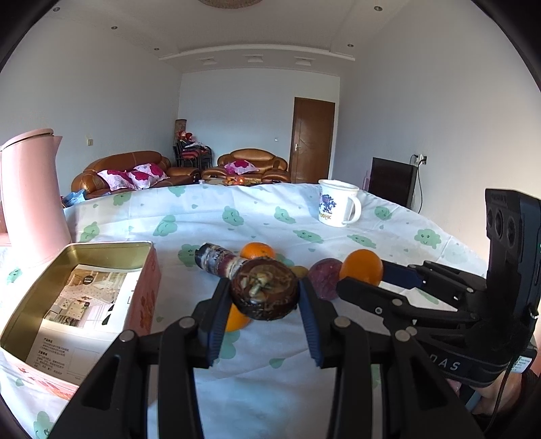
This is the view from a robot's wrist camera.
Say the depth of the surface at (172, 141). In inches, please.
about 154.2 inches
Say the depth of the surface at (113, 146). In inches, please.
about 89.8 inches
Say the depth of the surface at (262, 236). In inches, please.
about 14.8 inches
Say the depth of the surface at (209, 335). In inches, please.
about 2.8 inches
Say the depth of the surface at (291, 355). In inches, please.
about 6.2 inches
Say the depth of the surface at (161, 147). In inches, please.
about 138.6 inches
